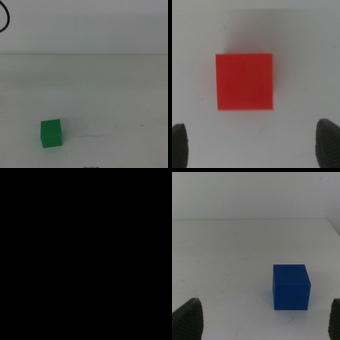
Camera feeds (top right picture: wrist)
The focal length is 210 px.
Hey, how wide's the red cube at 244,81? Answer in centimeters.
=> 4.8
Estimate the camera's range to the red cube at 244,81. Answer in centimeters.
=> 17.7
